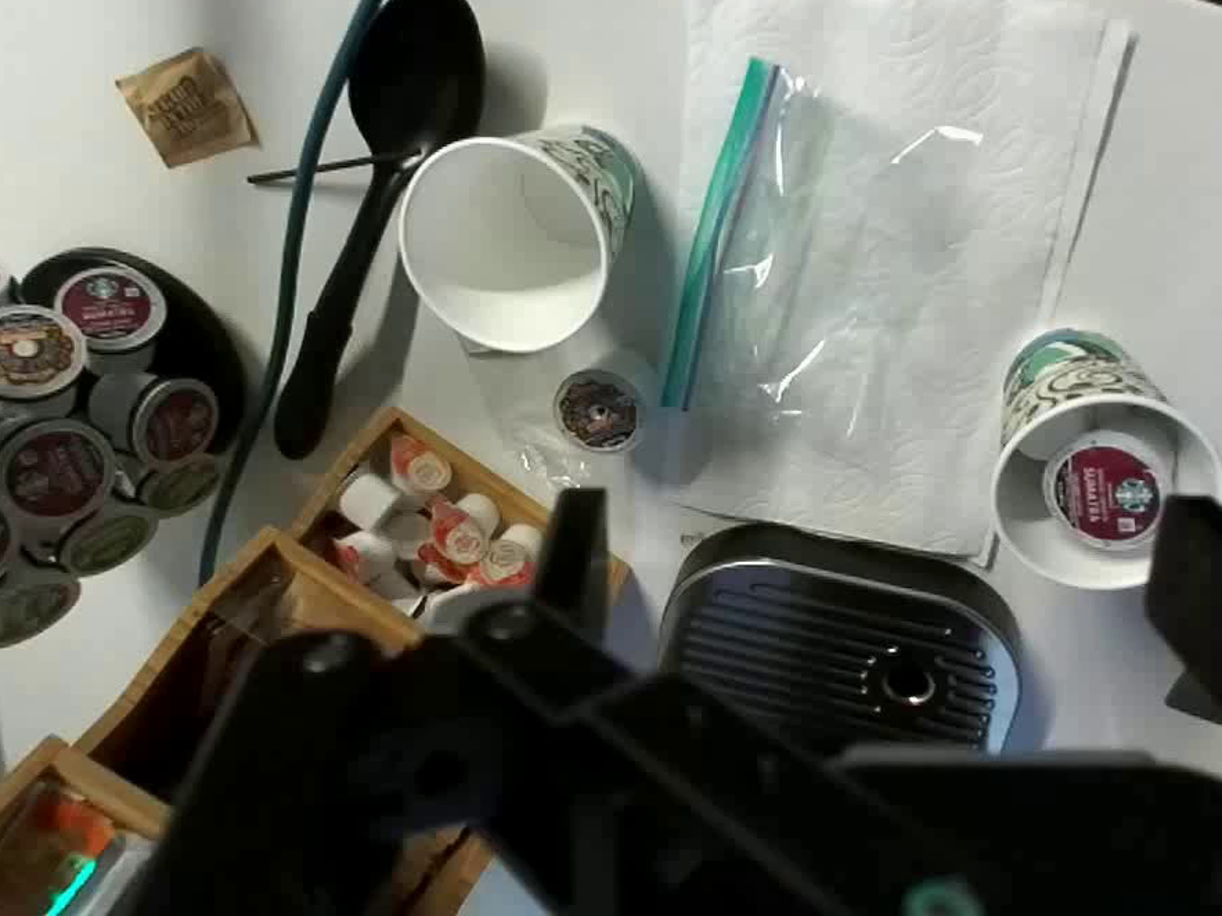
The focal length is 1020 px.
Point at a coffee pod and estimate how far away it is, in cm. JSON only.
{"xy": [110, 298], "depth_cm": 54.9}
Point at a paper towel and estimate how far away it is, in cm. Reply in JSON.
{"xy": [965, 76], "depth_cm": 45.2}
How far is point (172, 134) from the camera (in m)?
0.548
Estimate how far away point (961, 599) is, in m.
0.557
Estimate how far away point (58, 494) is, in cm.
48.3
